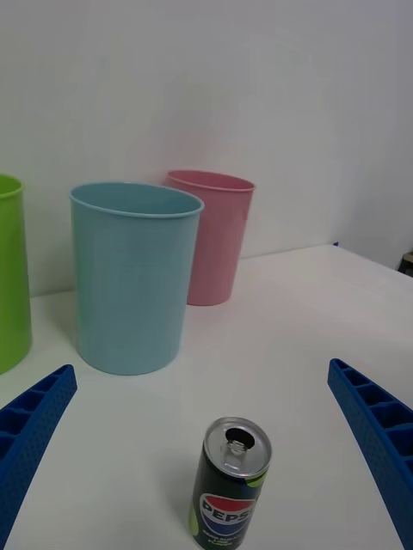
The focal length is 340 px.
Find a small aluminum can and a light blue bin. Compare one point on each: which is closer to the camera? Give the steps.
Small aluminum can: at (231, 492), depth: about 24.1 cm
Light blue bin: at (132, 276), depth: about 38.4 cm
Comparison: 24.1 < 38.4
Answer: small aluminum can
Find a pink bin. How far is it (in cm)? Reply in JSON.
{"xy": [214, 234], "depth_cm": 57.6}
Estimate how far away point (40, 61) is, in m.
0.453
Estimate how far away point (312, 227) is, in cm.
98.6
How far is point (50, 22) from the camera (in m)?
0.441
